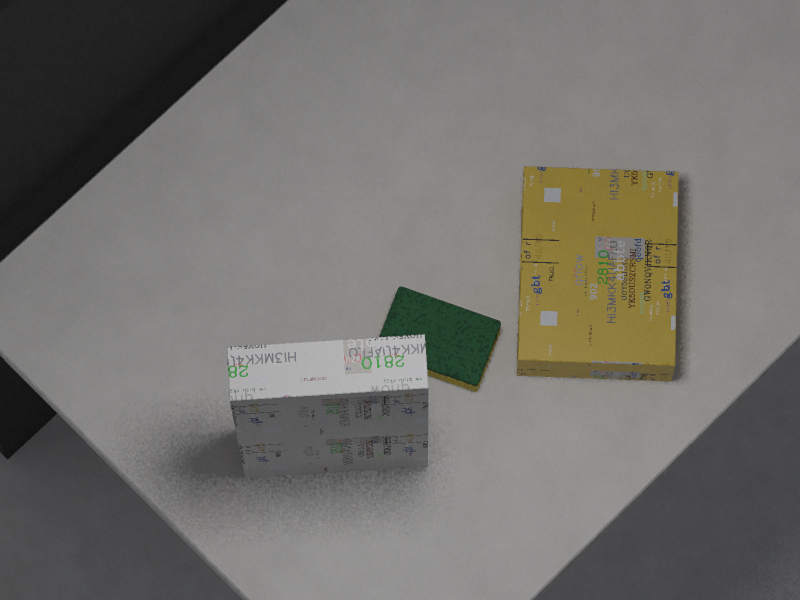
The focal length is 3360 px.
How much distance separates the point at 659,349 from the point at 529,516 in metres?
0.219

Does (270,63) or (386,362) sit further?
(270,63)

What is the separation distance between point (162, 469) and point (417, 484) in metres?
0.265

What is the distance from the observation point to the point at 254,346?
10.541ft

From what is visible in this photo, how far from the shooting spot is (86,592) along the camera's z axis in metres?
4.159

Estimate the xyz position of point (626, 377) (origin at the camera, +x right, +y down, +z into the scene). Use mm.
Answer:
(236, 81, 3501)

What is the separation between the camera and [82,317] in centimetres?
353.5

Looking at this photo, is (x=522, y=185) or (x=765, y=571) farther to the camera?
(x=765, y=571)

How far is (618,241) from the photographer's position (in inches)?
137.52

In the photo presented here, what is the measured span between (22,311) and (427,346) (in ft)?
1.412

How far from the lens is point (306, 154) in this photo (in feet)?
11.769

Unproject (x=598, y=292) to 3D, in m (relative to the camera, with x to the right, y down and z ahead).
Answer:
(0.206, -0.008, 3.477)

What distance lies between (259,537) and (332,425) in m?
0.213

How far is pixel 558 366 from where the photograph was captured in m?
3.473

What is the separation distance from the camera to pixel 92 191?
3.576m

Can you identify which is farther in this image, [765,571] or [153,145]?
[765,571]

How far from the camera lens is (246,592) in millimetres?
3446
